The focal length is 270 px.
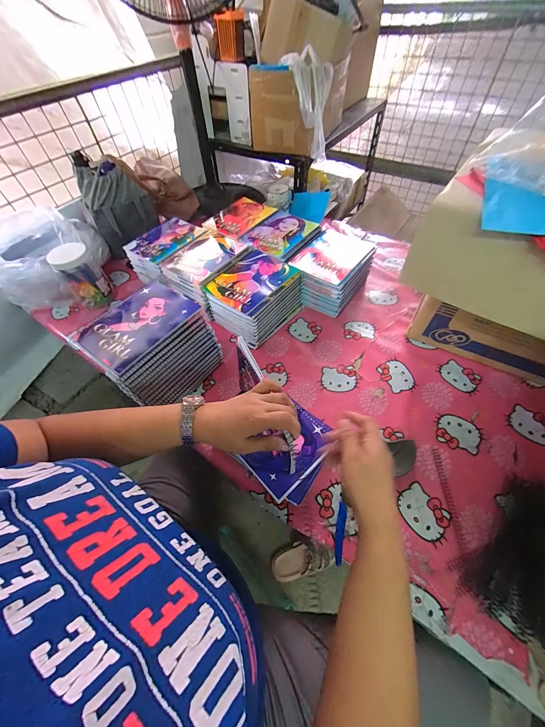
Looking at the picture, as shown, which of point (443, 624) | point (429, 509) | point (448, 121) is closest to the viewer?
point (443, 624)

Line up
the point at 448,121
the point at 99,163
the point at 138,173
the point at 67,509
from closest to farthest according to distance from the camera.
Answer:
1. the point at 67,509
2. the point at 99,163
3. the point at 138,173
4. the point at 448,121

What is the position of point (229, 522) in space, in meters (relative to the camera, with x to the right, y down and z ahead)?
(-0.171, 0.631, 1.084)

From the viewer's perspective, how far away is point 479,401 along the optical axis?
1.886 ft

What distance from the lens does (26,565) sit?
0.596 ft

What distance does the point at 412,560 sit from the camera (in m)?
0.429

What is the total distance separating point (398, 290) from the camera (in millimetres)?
787

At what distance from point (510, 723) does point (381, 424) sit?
95.5cm

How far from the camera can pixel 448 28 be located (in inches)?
43.54

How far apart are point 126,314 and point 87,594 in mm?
468

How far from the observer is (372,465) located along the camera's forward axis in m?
0.309

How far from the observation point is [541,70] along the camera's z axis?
3.421ft

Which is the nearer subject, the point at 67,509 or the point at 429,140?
the point at 67,509

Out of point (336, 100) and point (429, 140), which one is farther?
point (429, 140)

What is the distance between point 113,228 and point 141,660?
3.332ft

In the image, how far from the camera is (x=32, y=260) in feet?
2.273

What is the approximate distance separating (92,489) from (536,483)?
0.667m

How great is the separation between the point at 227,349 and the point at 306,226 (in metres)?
0.431

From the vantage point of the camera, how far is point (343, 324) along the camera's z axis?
725mm

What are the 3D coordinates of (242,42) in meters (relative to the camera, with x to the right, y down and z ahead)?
(-0.104, -1.103, 0.936)

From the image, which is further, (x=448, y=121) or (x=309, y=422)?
(x=448, y=121)

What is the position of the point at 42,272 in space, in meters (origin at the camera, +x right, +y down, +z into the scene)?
(-0.599, -0.237, 0.710)

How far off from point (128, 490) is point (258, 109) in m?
1.189
